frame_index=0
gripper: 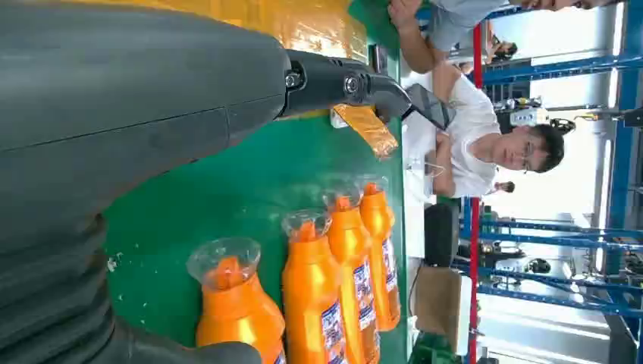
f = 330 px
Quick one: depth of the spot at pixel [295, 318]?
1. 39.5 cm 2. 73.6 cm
1
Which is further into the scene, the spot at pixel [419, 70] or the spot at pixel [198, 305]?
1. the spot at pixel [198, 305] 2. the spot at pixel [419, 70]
2
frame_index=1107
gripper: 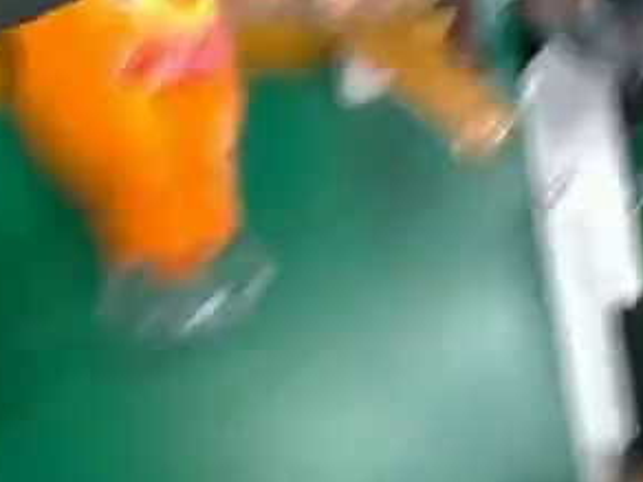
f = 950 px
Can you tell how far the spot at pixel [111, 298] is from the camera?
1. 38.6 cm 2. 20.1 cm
1
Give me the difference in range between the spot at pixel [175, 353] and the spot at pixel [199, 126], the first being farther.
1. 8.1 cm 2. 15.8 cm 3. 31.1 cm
1
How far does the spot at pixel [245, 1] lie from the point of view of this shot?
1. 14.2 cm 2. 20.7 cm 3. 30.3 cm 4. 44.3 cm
4
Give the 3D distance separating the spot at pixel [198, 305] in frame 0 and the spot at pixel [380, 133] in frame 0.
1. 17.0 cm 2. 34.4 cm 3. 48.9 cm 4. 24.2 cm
2
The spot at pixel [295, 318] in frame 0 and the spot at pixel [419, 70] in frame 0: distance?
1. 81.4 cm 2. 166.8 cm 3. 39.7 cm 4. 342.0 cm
1
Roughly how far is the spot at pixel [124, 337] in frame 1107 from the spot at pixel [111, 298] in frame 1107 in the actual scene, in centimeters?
2.0 cm.
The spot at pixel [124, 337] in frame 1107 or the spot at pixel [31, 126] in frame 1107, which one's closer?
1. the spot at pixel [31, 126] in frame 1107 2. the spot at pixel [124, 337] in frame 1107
1
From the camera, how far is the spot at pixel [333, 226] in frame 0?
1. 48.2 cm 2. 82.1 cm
1
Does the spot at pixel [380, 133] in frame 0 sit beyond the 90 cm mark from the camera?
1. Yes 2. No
2
